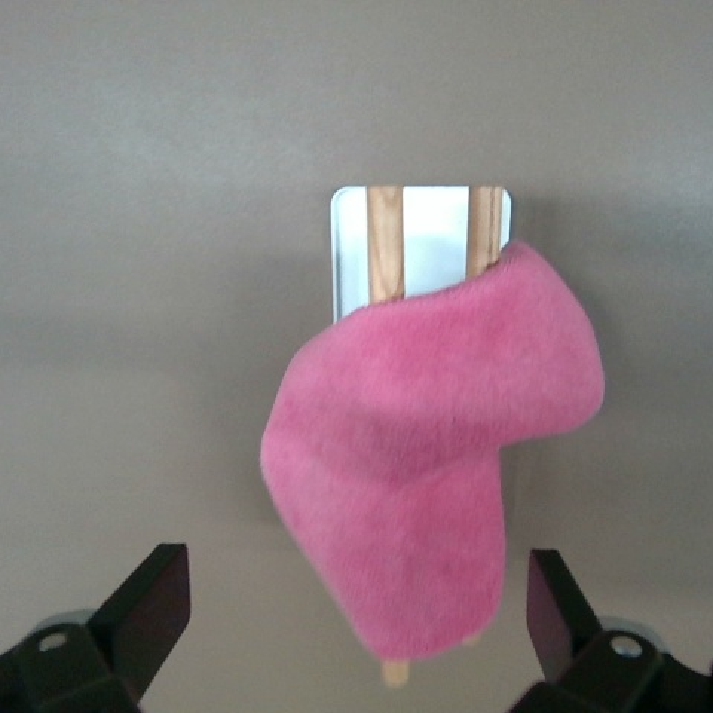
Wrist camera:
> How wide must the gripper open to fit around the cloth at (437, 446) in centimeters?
about 17.7 cm
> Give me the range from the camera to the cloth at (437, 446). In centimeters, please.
about 24.8 cm
